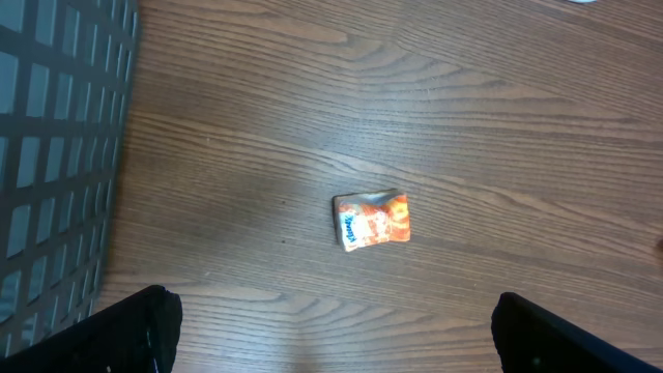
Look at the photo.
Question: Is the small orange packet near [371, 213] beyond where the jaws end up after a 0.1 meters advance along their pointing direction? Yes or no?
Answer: yes

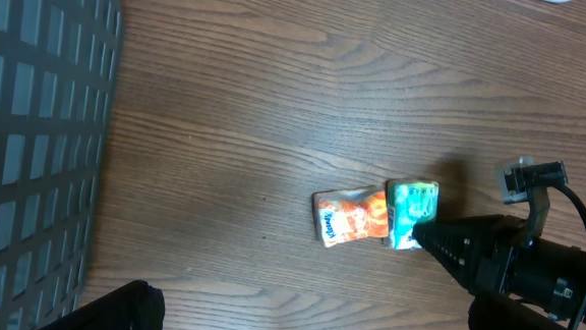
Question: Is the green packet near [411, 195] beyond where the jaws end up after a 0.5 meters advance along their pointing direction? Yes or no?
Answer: no

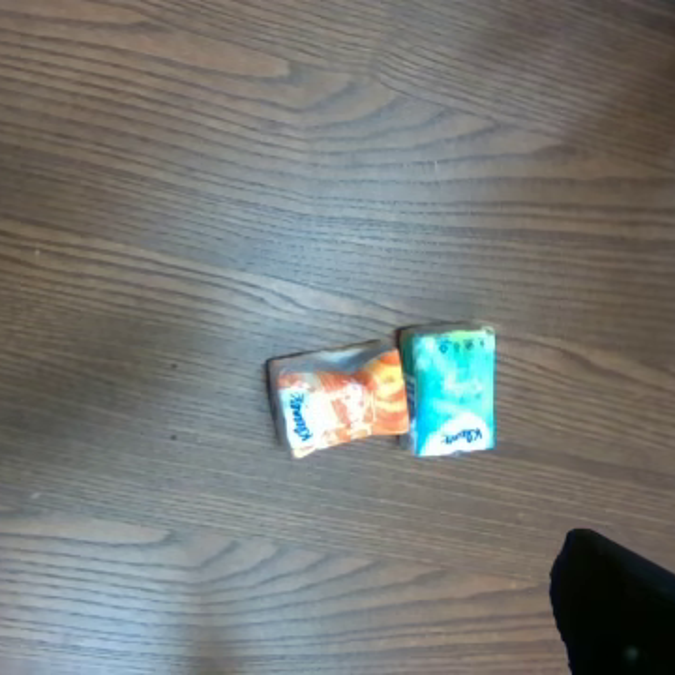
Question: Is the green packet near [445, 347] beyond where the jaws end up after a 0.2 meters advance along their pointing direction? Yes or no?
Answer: yes

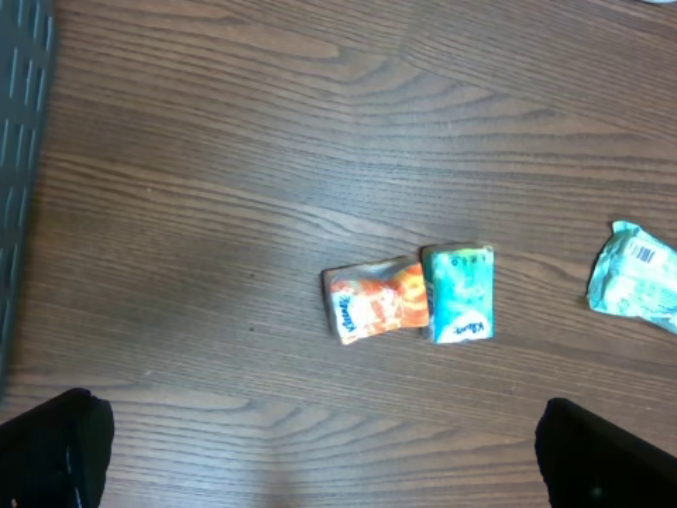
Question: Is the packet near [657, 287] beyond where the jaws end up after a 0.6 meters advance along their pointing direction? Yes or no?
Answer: no

